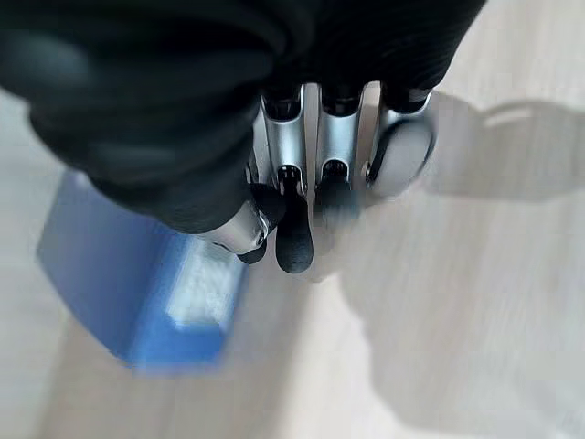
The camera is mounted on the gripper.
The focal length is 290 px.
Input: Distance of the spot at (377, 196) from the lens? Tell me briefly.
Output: Looks like 14.1 centimetres.
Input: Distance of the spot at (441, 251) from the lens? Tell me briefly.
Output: Looks like 11.7 centimetres.
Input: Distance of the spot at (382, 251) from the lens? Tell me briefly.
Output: Looks like 13.1 centimetres.
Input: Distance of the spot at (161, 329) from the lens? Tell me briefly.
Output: Looks like 13.8 centimetres.
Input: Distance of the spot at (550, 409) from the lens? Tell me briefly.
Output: Looks like 8.7 centimetres.
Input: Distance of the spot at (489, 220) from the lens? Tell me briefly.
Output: Looks like 10.9 centimetres.
